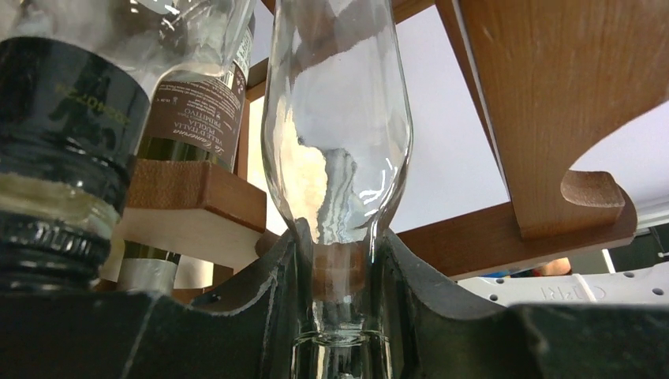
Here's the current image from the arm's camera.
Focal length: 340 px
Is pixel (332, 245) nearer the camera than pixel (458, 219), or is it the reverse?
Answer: I'd say pixel (332, 245).
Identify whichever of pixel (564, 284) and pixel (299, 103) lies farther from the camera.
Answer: Pixel (564, 284) is deeper.
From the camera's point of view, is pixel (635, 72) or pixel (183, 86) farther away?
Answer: The farther one is pixel (183, 86).
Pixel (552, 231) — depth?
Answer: Its depth is about 14.4cm.
